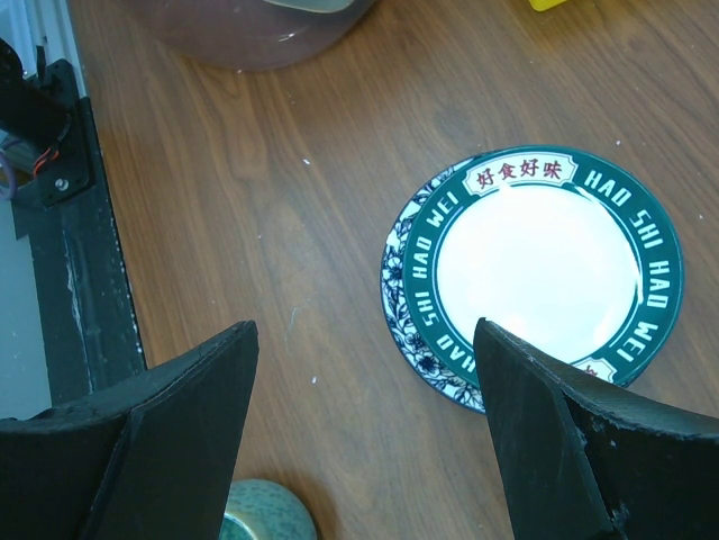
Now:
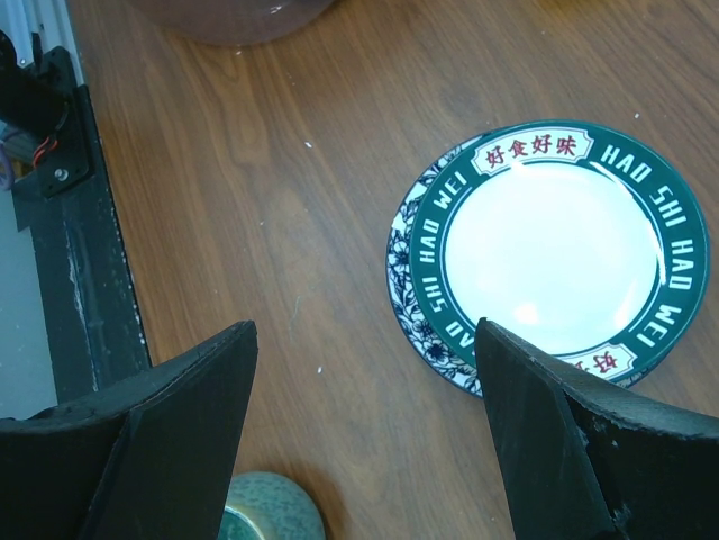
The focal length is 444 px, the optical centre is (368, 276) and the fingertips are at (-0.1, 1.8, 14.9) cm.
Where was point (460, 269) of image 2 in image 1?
[451, 284]
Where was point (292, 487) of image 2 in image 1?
[286, 494]
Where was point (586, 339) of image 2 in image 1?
[570, 353]
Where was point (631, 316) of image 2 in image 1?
[612, 332]
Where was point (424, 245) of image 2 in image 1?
[417, 261]
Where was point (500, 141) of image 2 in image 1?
[490, 164]
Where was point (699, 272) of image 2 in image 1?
[674, 292]
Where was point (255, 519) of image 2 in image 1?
[251, 524]
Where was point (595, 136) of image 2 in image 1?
[579, 162]
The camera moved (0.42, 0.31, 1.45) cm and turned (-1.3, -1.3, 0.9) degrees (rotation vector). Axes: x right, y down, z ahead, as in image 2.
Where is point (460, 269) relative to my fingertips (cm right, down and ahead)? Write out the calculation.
Same point in image 1: (451, 284)
Lens distortion: small
With the camera's turn undone = (451, 284) rotated by (1.3, 1.3, -0.9) degrees = (461, 273)
Shift in y = 273 - 269 = 4 px, too small to triangulate
Estimated depth ≈ 34.1 cm
Right of the camera = (x - centre x) × depth / focal length = (460 - 368) × 34.1 / 444 = 7.1 cm
Down from the camera = (y - centre y) × depth / focal length = (269 - 276) × 34.1 / 444 = -0.5 cm
Offset = (right, down, depth) - fingertips = (7.1, -0.5, 34.1) - (-0.1, 1.8, 14.9) = (7.2, -2.3, 19.2) cm
Between the fingers? no
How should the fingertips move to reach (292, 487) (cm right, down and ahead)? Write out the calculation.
Same point in image 1: (286, 494)
Lens distortion: small
With the camera's turn undone = (286, 494) rotated by (1.3, 1.3, -0.9) degrees = (300, 482)
Shift in x = 300 - 292 = 8 px, too small to triangulate
Estimated depth ≈ 33.0 cm
Right of the camera = (x - centre x) × depth / focal length = (292 - 368) × 33.0 / 444 = -5.6 cm
Down from the camera = (y - centre y) × depth / focal length = (487 - 276) × 33.0 / 444 = 15.7 cm
Offset = (right, down, depth) - fingertips = (-5.6, 15.7, 33.0) - (-0.1, 1.8, 14.9) = (-5.5, 13.9, 18.1) cm
Between the fingers? no
